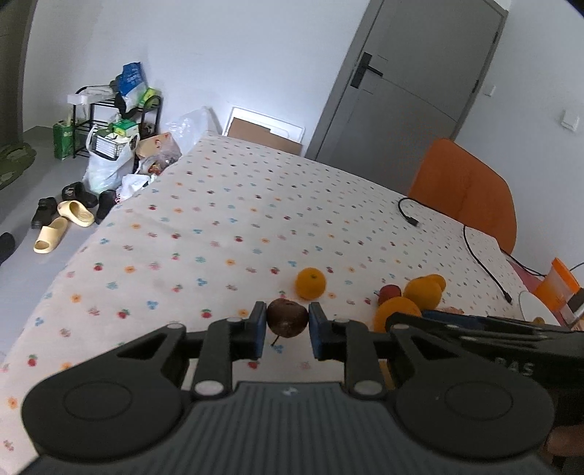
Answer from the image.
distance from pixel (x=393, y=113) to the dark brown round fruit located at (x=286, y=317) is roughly 1.68m
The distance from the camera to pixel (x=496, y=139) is 1.11m.
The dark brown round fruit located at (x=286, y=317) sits 0.14m from the camera.
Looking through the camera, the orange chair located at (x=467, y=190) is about 0.71m away.
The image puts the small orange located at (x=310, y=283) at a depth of 0.21m.
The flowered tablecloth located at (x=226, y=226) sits 0.25m from the camera.
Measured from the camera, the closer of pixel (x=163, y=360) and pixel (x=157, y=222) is pixel (x=163, y=360).
